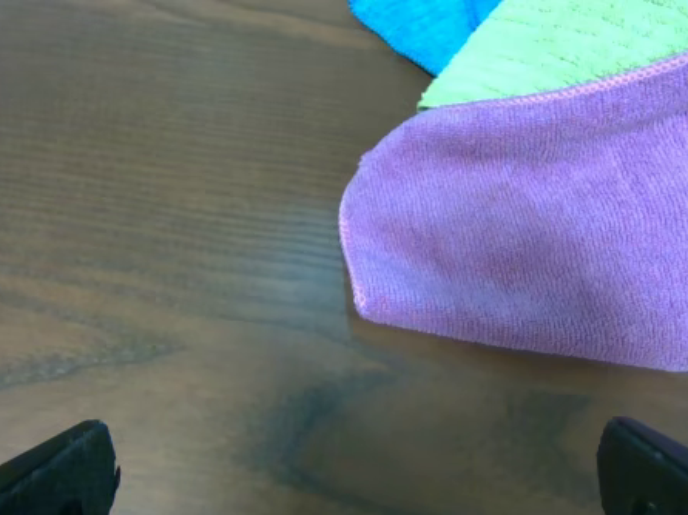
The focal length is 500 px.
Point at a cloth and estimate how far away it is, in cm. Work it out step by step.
Location: (597, 221)
Edge pixels: (575, 89), (641, 366)
Span in the image = sqrt((641 - 575)^2 + (366 - 89)^2) = 285 px
Actual span: about 10.9 cm
Distance = focal length * actual span / span in the image = 500 * 10.9 / 285 = 19.1 cm
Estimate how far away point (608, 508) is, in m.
0.09
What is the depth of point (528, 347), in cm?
19.2
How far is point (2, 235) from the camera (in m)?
0.20
